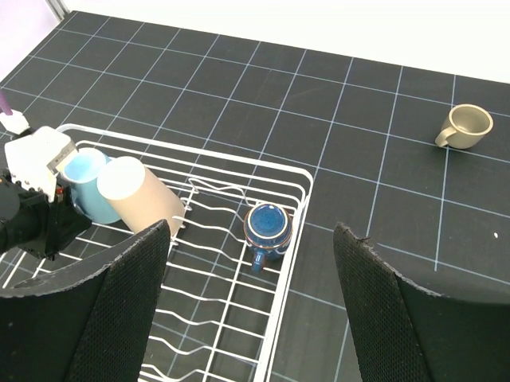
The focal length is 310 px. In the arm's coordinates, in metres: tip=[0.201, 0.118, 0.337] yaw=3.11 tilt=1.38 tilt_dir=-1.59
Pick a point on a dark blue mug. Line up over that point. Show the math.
Dark blue mug: pixel (267, 225)
Going straight down, the gripper lands at: (273, 316)
Gap right in the image ≈ -0.002 m
Gap up in the image ≈ 0.096 m
Image right, in the arm's axes = (cos(yaw), sin(yaw)) = (cos(3.11), sin(3.11)) = (-1.000, 0.032)
Image up, in the arm's axes = (-sin(yaw), cos(yaw)) = (-0.032, -1.000)
Move = gap right × image right + gap up × image up = -0.002 × (-1.000, 0.032) + 0.096 × (-0.032, -1.000) = (-0.001, -0.096) m
New position = tip + move = (0.201, 0.118) + (-0.001, -0.096) = (0.200, 0.022) m
Distance to move = √((-0.001)² + (-0.096)²) = 0.096 m
Lined up already (within 0.02 m)? 0.096 ≥ 0.02, so no
